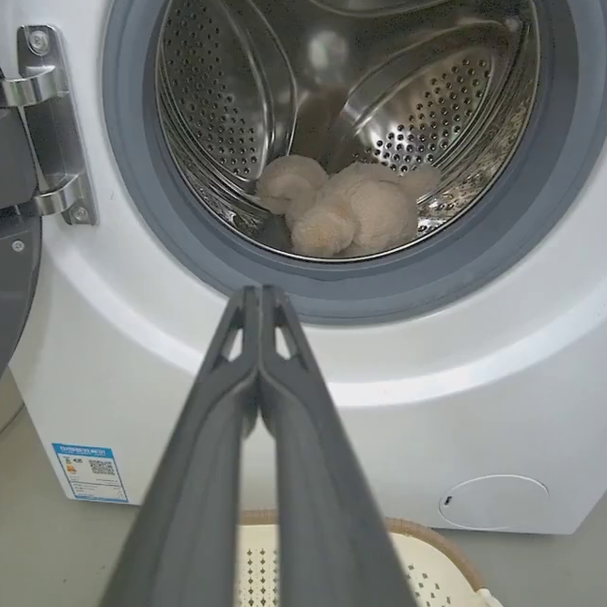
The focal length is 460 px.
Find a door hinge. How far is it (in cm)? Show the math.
Pixel: (36, 93)
Endpoints: (17, 45), (50, 214)
Apparent size = √((50 − 17)² + (214 − 45)²) = 172 px
Physical size ≈ 11.2 cm
Depth = focal length × physical size / apparent size = 460 × 11.2 / 172 = 30.0 cm
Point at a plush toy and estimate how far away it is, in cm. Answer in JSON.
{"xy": [350, 212], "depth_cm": 54.3}
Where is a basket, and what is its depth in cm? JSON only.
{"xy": [454, 596], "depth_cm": 39.1}
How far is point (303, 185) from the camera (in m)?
0.626
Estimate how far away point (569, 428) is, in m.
0.419
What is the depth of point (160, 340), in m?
0.420
